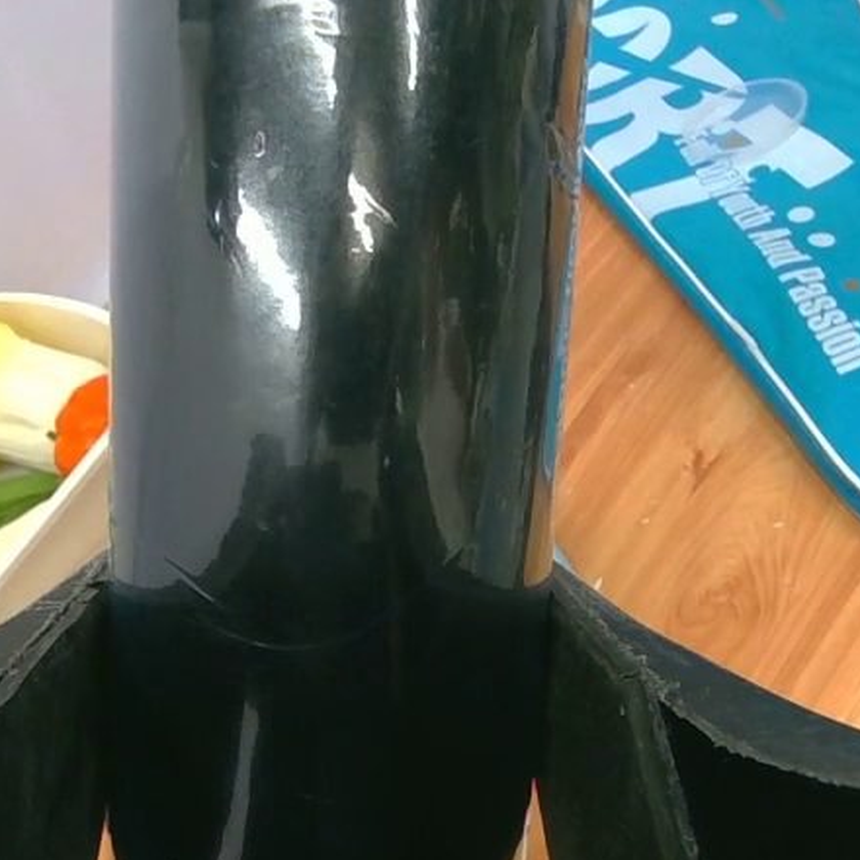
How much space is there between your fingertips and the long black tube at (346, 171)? Something like 3.0 inches.
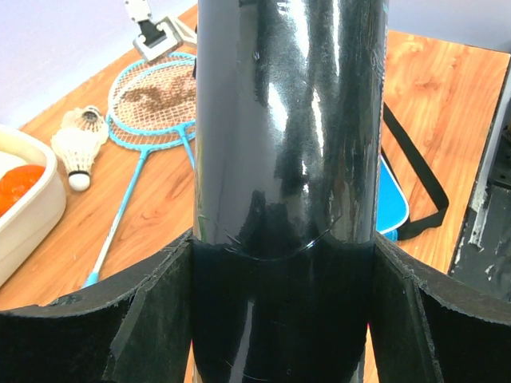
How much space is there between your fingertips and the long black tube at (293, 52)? Something like 3.2 inches.
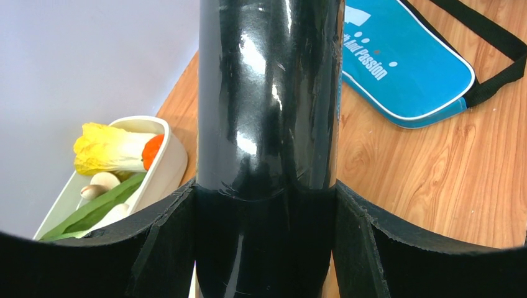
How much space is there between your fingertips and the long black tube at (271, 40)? Something like 3.1 inches.
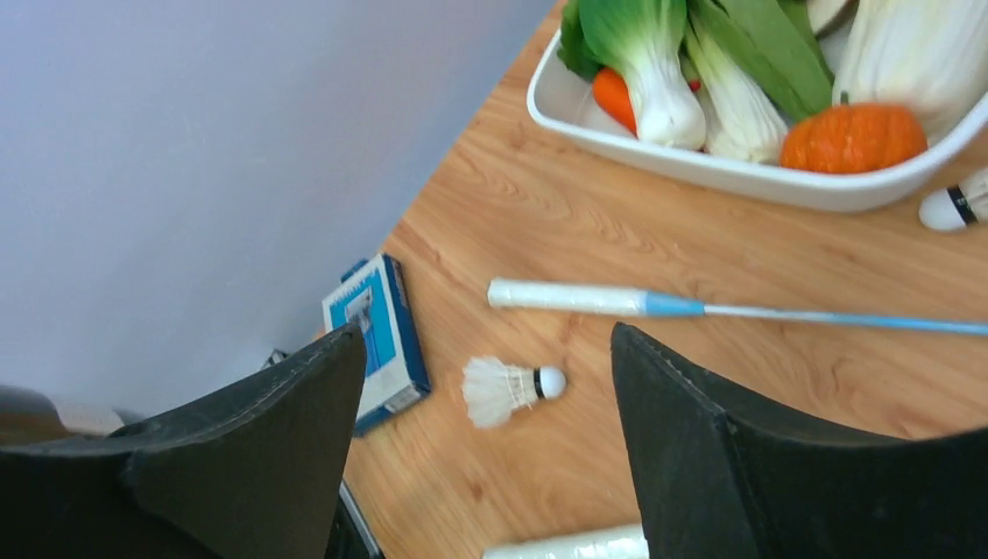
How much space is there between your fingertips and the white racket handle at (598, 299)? Something like 11.7 inches.
